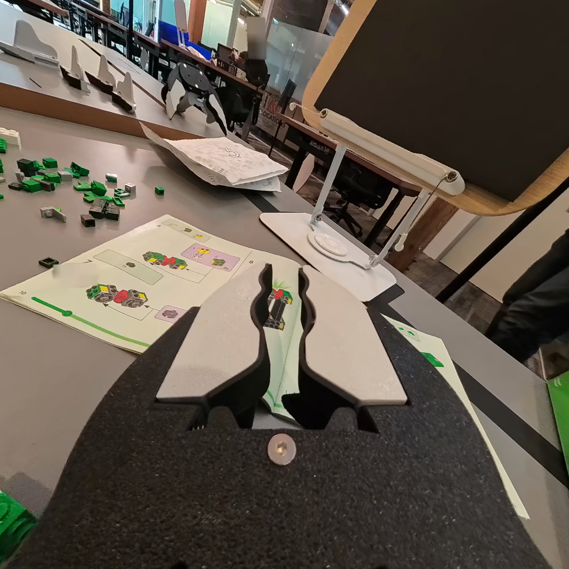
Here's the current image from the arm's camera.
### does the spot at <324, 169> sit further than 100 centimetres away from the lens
yes

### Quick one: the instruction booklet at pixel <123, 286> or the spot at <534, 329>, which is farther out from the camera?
That would be the spot at <534, 329>.

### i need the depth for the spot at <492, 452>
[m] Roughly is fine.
The camera is 0.21 metres from the spot at <492, 452>.

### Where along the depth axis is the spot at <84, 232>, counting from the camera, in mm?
220 millimetres.

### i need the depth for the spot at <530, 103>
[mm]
That's 230 millimetres.

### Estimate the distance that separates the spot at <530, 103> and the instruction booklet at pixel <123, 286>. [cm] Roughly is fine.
Roughly 41 centimetres.

